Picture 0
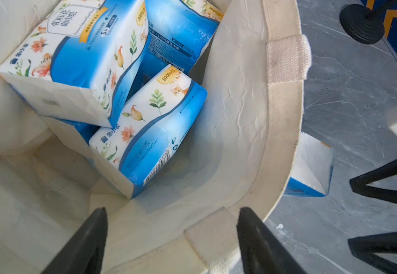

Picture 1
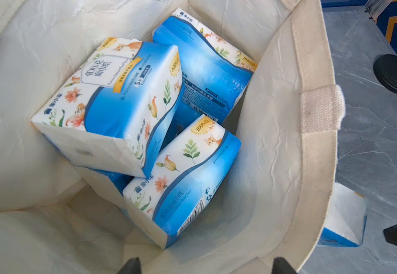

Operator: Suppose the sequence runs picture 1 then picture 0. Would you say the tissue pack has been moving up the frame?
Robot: Yes.
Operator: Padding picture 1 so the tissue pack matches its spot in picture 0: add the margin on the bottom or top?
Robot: Bottom.
